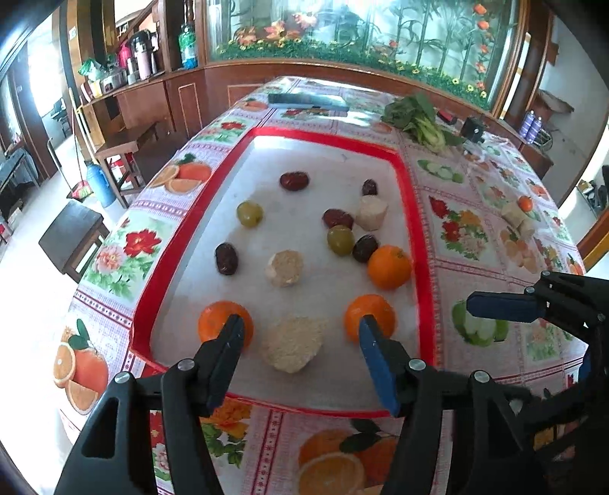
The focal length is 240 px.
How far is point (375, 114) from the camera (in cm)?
41.6
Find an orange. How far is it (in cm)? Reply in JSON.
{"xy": [390, 265], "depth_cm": 16.7}
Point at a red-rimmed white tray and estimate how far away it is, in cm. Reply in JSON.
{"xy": [335, 384], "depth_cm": 14.1}
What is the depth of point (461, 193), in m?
0.282
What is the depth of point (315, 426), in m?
0.125
